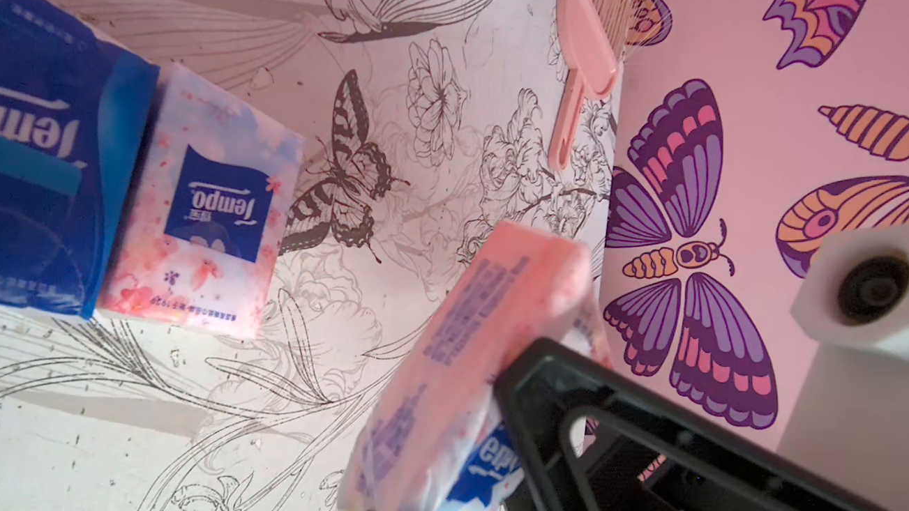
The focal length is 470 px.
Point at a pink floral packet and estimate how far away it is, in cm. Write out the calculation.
Pixel: (195, 256)
Edges: (176, 323), (241, 100)
Size in the image = √((241 − 176)² + (323 − 100)²) = 232 px
Actual size ≈ 6.9 cm
Depth = focal length × actual size / size in the image = 470 × 6.9 / 232 = 14.0 cm
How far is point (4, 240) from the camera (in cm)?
11.2
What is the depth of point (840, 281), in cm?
13.0
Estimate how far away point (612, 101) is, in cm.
44.4
